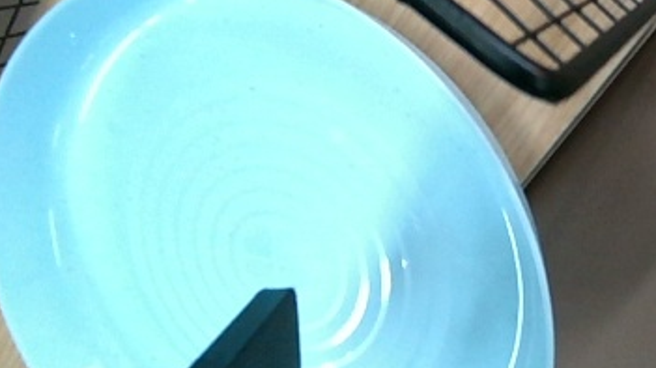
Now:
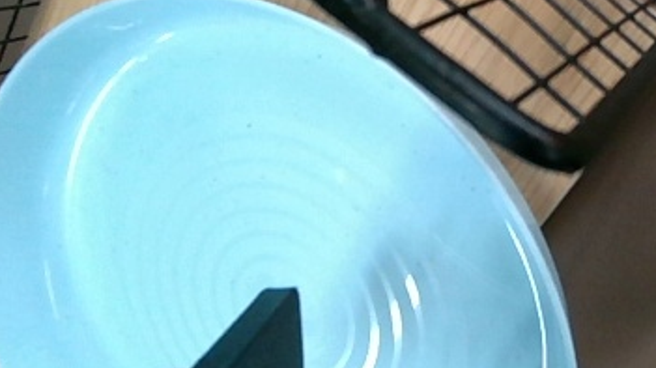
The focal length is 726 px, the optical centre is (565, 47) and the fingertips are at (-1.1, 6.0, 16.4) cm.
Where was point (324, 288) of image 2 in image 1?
[318, 241]
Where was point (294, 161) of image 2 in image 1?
[294, 121]
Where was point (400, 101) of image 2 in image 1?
[395, 67]
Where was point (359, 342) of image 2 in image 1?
[350, 292]
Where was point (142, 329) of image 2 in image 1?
[143, 282]
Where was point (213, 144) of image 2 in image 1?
[217, 106]
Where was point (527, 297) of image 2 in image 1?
[507, 252]
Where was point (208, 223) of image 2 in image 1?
[209, 179]
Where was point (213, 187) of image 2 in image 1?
[216, 147]
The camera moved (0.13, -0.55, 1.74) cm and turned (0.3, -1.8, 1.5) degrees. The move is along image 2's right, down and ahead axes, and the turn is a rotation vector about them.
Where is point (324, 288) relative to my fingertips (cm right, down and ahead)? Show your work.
Same point in image 1: (318, 241)
Lens distortion: small
Corrected for the turn = (318, 241) rotated by (-0.3, 1.8, -1.5) degrees = (348, 249)
Parallax in y = 249 − 288 = -39 px
Pixels from centre = 249 − 47 = 202 px
Depth = (focal length × move down − pixels from centre × move ahead) / parallax = (726 × (-0.55) − 202 × 1.74) / (-39) = (-399.3 − 351.48) / (-39) = -750.78 / (-39) = 19.3 cm
Right of the camera = (x − centre x) × depth / focal length = (324 − 565) × 19.3 / 726 = -6.4 cm
Down from the camera = (y − centre y) × depth / focal length = (288 − 47) × 19.3 / 726 = 6.4 cm
Offset = (right, down, depth) − fingertips = (-6.4, 6.4, 19.3) − (-1.1, 6.0, 16.4) = (-5.3, 0.4, 2.9) cm
If I closed now, would that point be between the fingertips? no
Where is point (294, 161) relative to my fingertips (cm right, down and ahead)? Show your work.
Same point in image 1: (294, 121)
Lens distortion: small
Corrected for the turn = (294, 121) rotated by (-0.3, 1.8, -1.5) degrees = (322, 131)
Parallax in y = 131 − 161 = -30 px
Pixels from centre = 131 − 47 = 84 px
Depth = (focal length × move down − pixels from centre × move ahead) / parallax = (726 × (-0.55) − 84 × 1.74) / (-30) = (-399.3 − 146.16) / (-30) = -545.46 / (-30) = 18.2 cm
Right of the camera = (x − centre x) × depth / focal length = (294 − 565) × 18.2 / 726 = -6.8 cm
Down from the camera = (y − centre y) × depth / focal length = (161 − 47) × 18.2 / 726 = 2.9 cm
Offset = (right, down, depth) − fingertips = (-6.8, 2.9, 18.2) − (-1.1, 6.0, 16.4) = (-5.7, -3.1, 1.8) cm
If I closed now, would that point be between the fingertips? no
